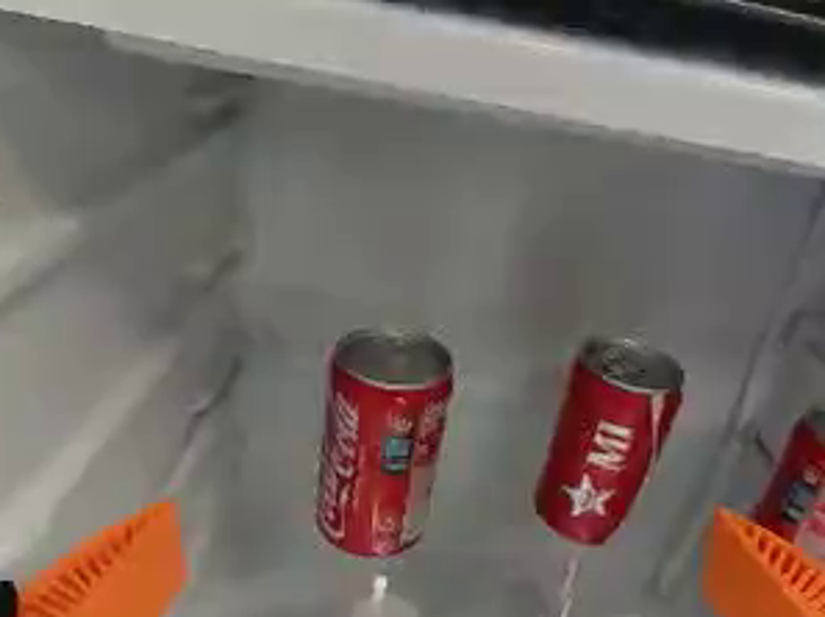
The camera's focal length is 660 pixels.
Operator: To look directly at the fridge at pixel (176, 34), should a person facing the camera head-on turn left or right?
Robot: Right
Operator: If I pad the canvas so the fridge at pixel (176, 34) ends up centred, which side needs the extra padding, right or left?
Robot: Left
